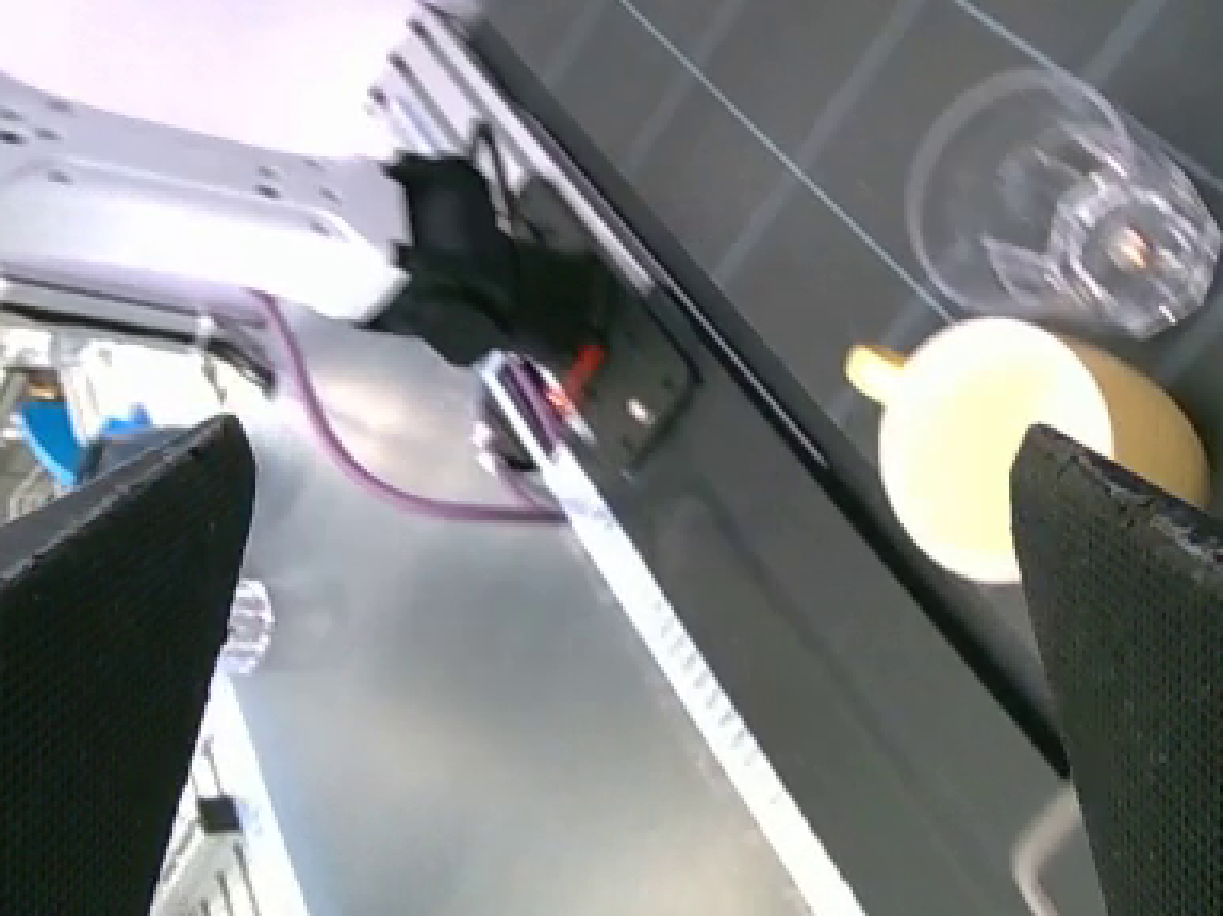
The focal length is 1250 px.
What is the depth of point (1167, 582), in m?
0.10
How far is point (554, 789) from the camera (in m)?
0.65
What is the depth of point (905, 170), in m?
0.56
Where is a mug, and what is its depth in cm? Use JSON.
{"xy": [991, 381], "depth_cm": 39.7}
